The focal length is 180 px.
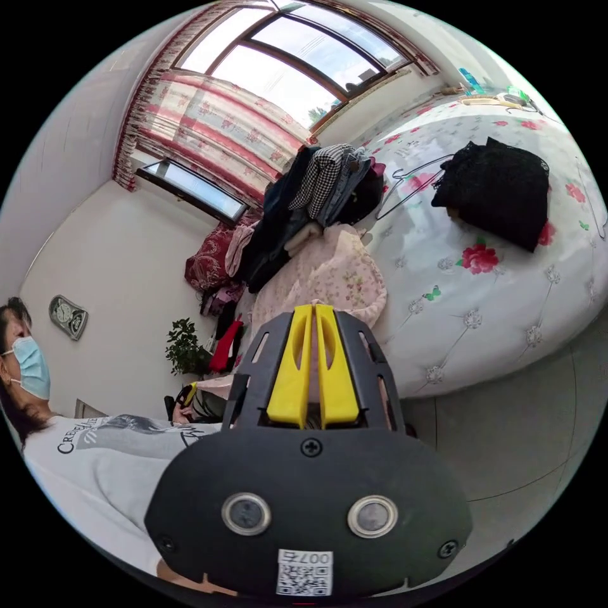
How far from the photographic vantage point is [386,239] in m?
0.48

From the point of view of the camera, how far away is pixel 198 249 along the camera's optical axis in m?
1.85

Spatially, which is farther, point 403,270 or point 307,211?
point 307,211

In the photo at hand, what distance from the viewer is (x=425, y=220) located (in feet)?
1.27

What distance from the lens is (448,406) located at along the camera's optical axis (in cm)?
69.2

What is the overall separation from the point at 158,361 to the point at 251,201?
74.65 inches

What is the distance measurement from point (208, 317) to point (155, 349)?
634mm

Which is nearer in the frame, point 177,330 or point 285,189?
point 285,189

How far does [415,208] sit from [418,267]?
24.0 centimetres

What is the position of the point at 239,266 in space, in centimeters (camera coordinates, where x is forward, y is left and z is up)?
(101.1, 40.0, 26.4)

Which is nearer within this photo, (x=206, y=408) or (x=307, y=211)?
(x=307, y=211)

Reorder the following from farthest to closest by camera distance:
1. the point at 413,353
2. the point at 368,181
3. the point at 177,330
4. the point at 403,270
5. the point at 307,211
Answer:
the point at 177,330 > the point at 307,211 > the point at 368,181 > the point at 403,270 > the point at 413,353

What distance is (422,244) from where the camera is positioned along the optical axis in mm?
371

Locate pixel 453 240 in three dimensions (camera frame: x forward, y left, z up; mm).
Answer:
(303, -335, 157)

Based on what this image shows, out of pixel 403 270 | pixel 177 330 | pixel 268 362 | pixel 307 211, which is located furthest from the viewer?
pixel 177 330

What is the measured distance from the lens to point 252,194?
65.63 inches

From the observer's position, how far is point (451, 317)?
25.7cm

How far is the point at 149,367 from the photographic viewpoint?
3.755ft

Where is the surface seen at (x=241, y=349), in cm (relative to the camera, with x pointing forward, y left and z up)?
(97.5, 37.3, -22.8)

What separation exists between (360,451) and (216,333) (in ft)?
5.50

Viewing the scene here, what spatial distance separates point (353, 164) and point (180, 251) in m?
2.00

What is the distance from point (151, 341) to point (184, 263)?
0.92m

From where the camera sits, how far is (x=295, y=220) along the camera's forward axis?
75.4 centimetres
